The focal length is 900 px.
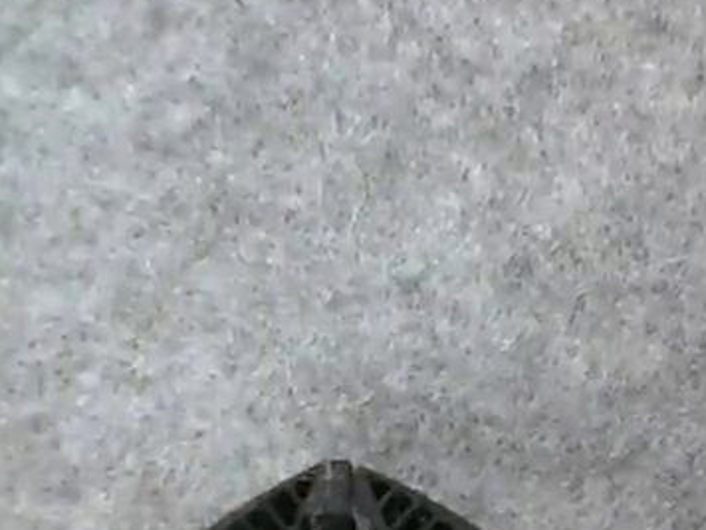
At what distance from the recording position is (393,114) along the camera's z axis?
13.7 centimetres

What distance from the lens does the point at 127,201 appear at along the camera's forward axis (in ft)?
0.440

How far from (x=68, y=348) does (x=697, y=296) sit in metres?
0.097

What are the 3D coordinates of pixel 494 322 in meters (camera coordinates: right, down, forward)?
(0.022, 0.009, 0.139)

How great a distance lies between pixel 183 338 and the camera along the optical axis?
0.135 meters

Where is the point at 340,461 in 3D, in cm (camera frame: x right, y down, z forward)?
(-0.2, 2.9, 13.0)

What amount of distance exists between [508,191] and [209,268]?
4.7 cm

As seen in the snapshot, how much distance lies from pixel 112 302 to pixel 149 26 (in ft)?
0.132

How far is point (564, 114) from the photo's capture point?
0.140 metres

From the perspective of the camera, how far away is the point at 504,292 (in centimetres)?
13.9

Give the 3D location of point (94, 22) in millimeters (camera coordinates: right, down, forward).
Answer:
(-37, -34, 134)

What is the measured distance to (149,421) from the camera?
0.440ft

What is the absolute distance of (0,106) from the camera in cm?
13.3

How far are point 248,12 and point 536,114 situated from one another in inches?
1.78

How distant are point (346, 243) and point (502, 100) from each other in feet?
0.106

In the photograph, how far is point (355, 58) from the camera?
0.137m

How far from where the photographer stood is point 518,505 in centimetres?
13.9

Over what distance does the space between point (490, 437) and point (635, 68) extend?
0.061 metres
